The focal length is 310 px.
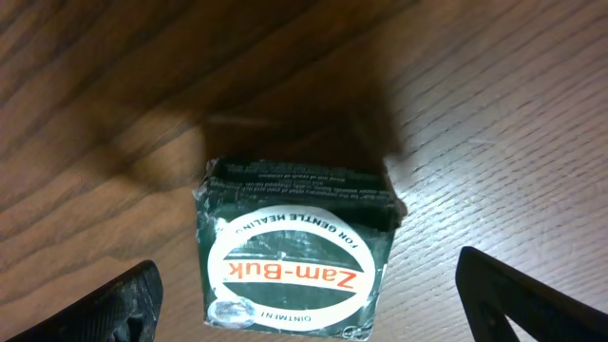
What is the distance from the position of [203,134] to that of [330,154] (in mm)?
46

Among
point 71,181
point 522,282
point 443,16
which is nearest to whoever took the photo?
point 522,282

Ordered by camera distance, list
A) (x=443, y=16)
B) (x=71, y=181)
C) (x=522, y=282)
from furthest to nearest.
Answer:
(x=71, y=181) > (x=443, y=16) > (x=522, y=282)

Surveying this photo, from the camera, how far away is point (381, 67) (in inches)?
3.87

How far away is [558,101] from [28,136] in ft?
0.608

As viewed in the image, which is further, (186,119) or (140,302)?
(186,119)

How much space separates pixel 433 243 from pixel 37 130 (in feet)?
0.516

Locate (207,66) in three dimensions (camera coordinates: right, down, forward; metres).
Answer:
(-0.030, -0.033, 0.099)

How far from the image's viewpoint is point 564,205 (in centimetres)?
11.8

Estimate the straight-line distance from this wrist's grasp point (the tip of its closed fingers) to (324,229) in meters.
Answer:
0.018

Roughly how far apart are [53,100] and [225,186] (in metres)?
0.070

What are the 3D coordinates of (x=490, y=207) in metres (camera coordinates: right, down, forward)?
(0.074, 0.015, 0.119)

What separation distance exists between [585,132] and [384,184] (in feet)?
0.241

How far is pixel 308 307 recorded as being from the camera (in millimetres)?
110

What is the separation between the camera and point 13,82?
4.05 inches

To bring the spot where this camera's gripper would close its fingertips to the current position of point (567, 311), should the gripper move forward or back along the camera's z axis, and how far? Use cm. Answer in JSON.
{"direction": "back", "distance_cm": 3.6}

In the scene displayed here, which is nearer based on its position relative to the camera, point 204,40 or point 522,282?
point 522,282

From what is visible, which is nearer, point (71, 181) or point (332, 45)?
point (332, 45)

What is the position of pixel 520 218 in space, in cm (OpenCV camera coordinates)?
(8.7, 2.0, 12.1)

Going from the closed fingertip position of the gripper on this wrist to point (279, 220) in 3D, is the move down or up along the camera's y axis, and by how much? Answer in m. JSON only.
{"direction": "up", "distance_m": 0.019}

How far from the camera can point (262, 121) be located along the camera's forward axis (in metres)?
0.107

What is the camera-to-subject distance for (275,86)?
4.00 inches

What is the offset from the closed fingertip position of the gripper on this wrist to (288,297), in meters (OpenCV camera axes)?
(-0.004, 0.010, 0.013)

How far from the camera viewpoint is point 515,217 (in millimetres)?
120

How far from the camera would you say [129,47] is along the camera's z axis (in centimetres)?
9.7

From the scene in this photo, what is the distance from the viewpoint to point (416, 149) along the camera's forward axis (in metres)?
0.110

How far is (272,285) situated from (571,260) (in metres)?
0.126
